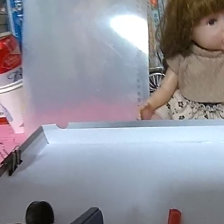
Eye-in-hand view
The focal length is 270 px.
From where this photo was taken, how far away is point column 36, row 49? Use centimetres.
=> 46.1 centimetres
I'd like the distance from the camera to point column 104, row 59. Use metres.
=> 0.436 metres
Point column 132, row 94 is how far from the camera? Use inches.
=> 16.6 inches
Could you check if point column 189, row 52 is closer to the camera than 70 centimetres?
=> yes
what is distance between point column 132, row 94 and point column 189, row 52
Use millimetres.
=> 109 millimetres
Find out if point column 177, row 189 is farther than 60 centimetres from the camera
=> no
